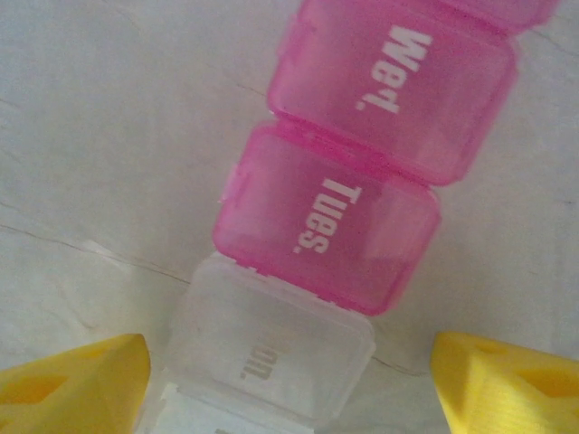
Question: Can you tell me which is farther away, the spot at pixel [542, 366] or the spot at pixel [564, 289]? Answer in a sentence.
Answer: I think the spot at pixel [564, 289].

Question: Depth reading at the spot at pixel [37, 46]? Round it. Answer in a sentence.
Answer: It's about 9 cm away.

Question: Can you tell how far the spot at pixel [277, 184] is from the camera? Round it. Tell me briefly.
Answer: Roughly 6 cm from the viewpoint.

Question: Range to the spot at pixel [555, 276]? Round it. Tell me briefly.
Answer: Close to 9 cm.

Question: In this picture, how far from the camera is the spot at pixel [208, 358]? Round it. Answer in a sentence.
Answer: I'd say 8 cm.

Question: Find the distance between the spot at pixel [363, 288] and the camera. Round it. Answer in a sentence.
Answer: I'd say 7 cm.

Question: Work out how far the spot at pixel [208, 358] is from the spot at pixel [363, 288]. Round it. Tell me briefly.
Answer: ~4 cm

